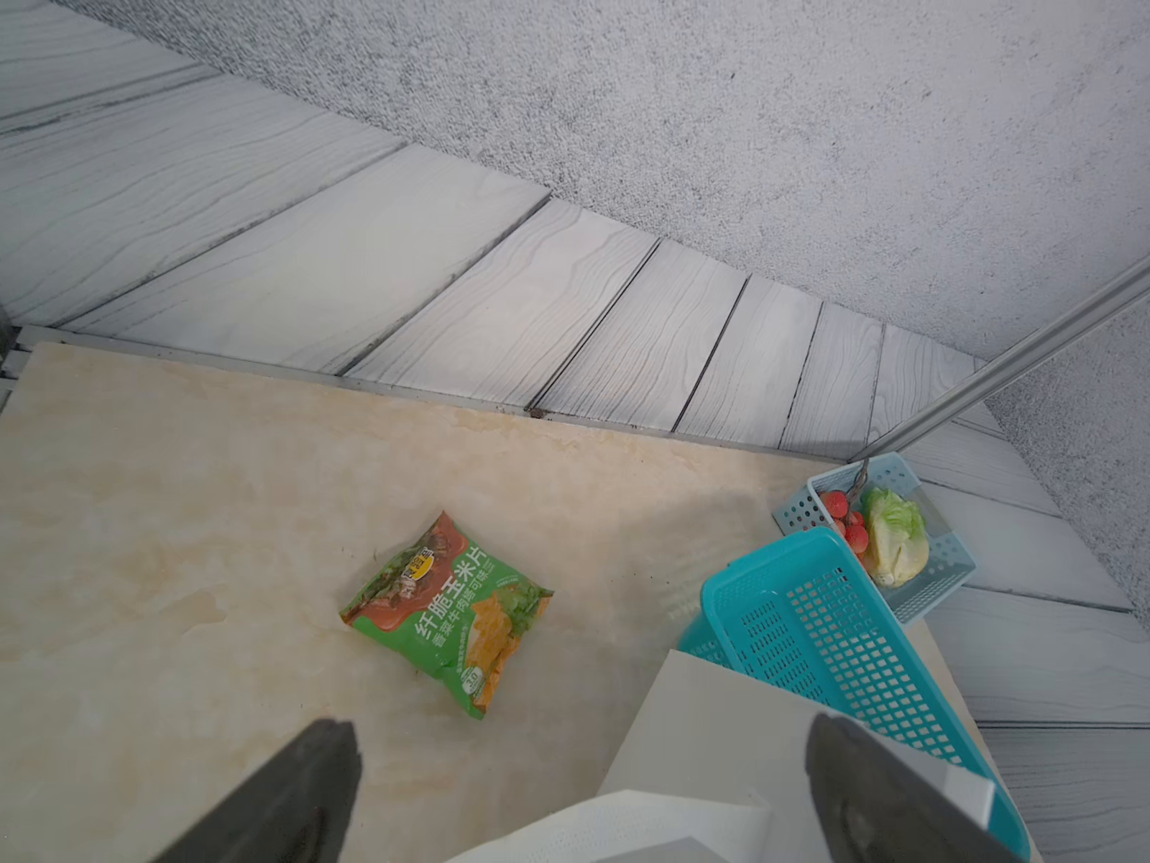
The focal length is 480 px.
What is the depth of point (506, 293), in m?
0.48
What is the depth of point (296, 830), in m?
0.07
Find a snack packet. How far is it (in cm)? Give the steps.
Position in the image: (446, 603)
Edge pixels: (388, 562), (512, 653)
Size in pixels = √((512 - 388)² + (653 - 562)²) = 154 px
Physical size ≈ 13.3 cm
Distance = focal length · physical size / size in pixels = 480 · 13.3 / 154 = 41.5 cm
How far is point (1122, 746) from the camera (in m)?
0.62
